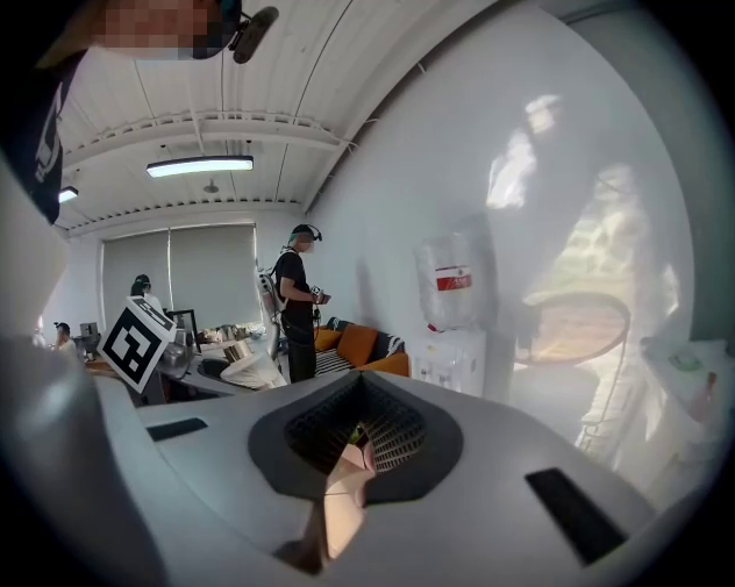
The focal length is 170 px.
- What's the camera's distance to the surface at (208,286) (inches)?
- 99.0in.
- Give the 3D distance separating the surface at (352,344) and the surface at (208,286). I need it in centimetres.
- 289.4cm.
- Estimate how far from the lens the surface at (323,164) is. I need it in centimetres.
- 198.4cm.
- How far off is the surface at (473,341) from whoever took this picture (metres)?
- 0.738m.
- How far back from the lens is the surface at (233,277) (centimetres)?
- 273.2cm.
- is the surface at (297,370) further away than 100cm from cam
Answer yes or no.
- Yes.
